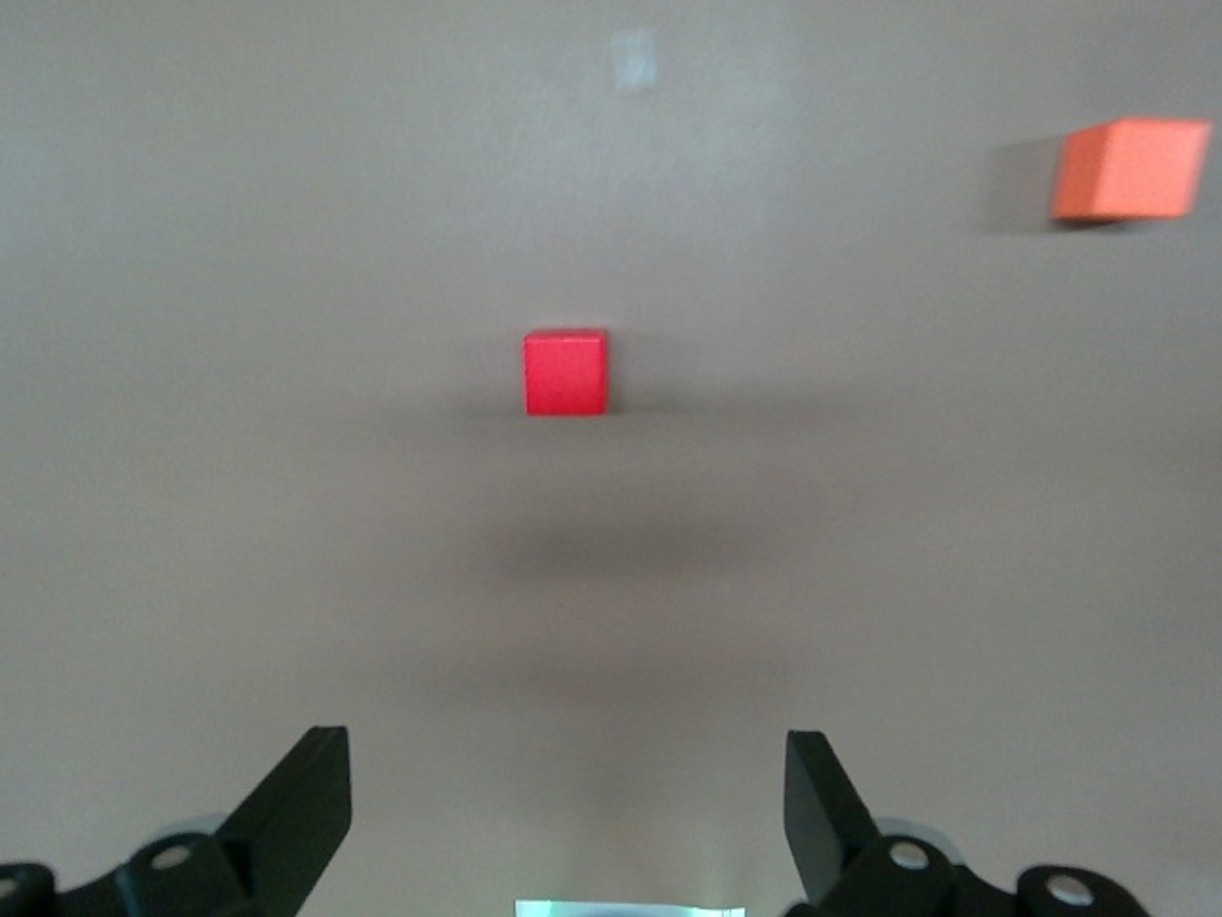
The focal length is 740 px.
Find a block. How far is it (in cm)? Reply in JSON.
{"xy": [1131, 167], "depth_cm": 40.6}
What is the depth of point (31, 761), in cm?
59.4
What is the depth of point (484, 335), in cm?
48.7
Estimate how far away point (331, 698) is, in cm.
56.9
